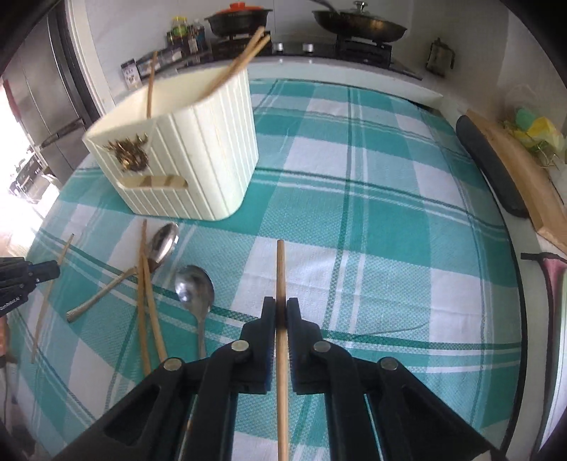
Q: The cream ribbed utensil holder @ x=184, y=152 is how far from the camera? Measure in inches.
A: 5.6 in.
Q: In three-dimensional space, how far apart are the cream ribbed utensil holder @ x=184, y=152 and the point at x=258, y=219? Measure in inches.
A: 4.0 in.
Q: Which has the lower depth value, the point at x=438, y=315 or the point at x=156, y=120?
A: The point at x=156, y=120.
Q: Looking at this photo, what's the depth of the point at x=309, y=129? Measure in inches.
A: 11.9 in.
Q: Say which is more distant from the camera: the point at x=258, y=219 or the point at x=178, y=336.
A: The point at x=258, y=219.
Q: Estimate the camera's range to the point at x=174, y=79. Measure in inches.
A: 7.2 in.
